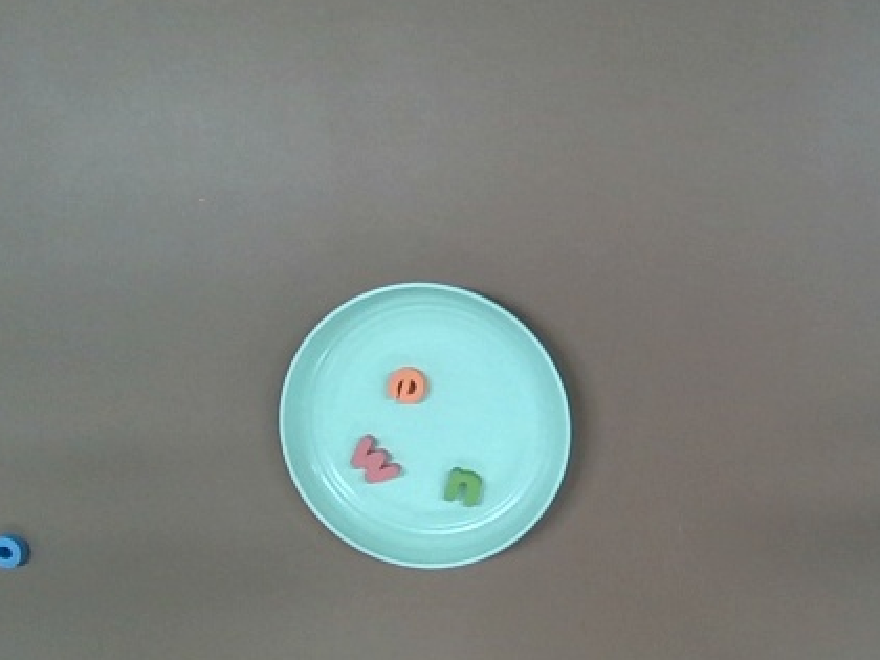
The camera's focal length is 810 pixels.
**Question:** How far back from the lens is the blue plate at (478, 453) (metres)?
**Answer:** 0.567 m

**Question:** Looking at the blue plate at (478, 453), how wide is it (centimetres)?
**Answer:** 19.6 cm

